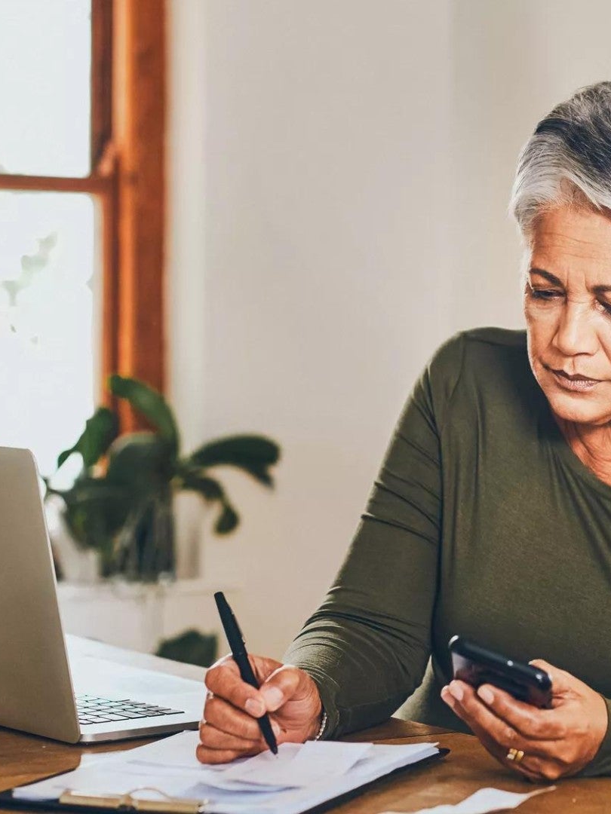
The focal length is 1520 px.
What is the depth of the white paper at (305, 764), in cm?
128.5
